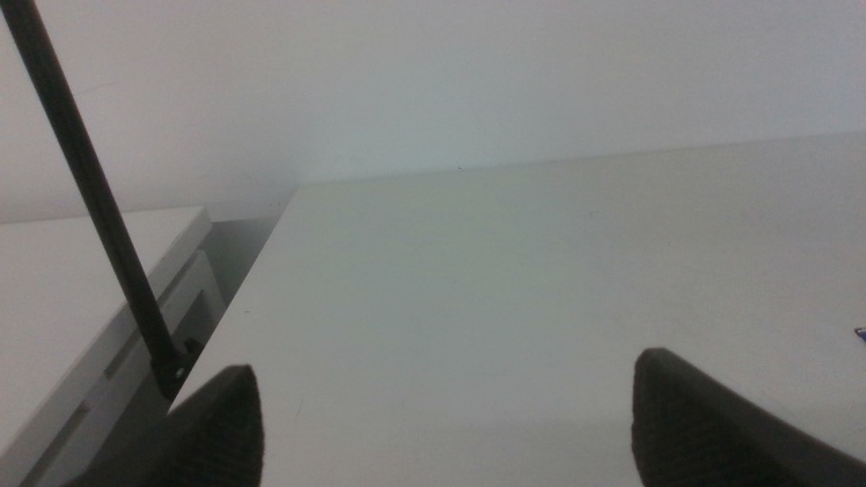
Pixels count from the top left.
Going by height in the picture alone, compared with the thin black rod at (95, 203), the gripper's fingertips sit lower.
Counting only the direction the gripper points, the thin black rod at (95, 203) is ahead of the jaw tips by 30.5 centimetres.
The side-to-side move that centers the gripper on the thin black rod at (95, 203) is 23.4 centimetres left.
